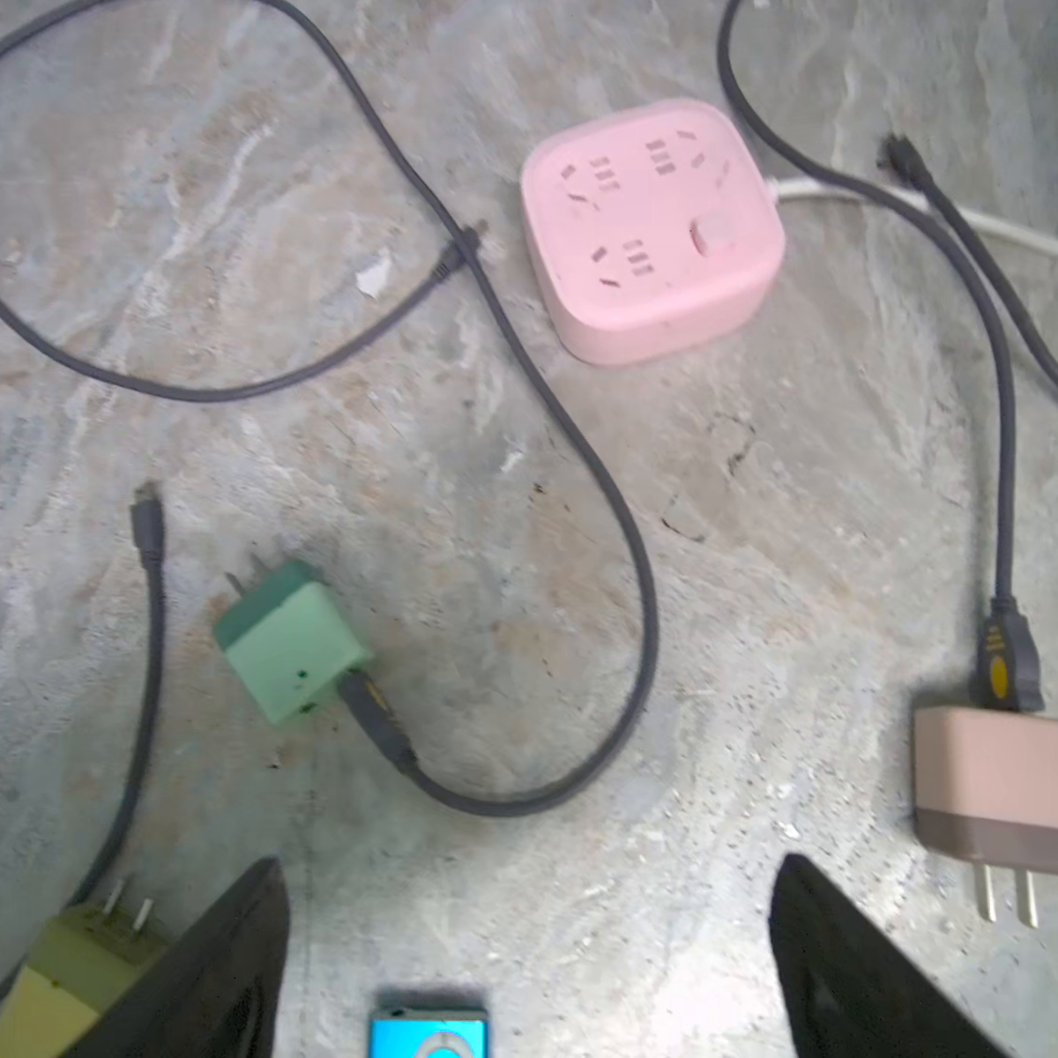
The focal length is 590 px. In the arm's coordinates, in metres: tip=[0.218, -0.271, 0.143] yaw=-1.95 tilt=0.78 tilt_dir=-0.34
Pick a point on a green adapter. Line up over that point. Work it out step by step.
Green adapter: pixel (288, 644)
Where the gripper would land: (542, 803)
Error right in the image ~ -0.089 m
Error up in the image ~ 0.052 m
Image right, in the arm's axes = (cos(yaw), sin(yaw)) = (cos(-1.95), sin(-1.95)) = (-0.370, -0.929)
Image up, in the arm's axes = (-sin(yaw), cos(yaw)) = (0.929, -0.370)
Move = error right * image right + error up * image up = -0.089 * (-0.370, -0.929) + 0.052 * (0.929, -0.370) = (0.081, 0.063) m
Target = tip + move = (0.218, -0.271) + (0.081, 0.063) = (0.299, -0.208) m
Distance to move = sqrt(0.081**2 + 0.063**2) = 0.103 m
Lined up already (within 0.02 m)? 0.103 >= 0.02, so no
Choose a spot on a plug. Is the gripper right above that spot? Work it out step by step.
Plug: pixel (1000, 791)
Where the gripper would land: (542, 803)
Error right in the image ~ 0.146 m
Error up in the image ~ 0.006 m
Image right, in the arm's axes = (cos(yaw), sin(yaw)) = (cos(-1.95), sin(-1.95)) = (-0.370, -0.929)
Image up, in the arm's axes = (-sin(yaw), cos(yaw)) = (0.929, -0.370)
Move = error right * image right + error up * image up = 0.146 * (-0.370, -0.929) + 0.006 * (0.929, -0.370) = (-0.048, -0.138) m
Target = tip + move = (0.218, -0.271) + (-0.048, -0.138) = (0.170, -0.409) m
Distance to move = sqrt((-0.048)**2 + (-0.138)**2) = 0.146 m
Lined up (within 0.02 m)? 0.146 >= 0.02, so no
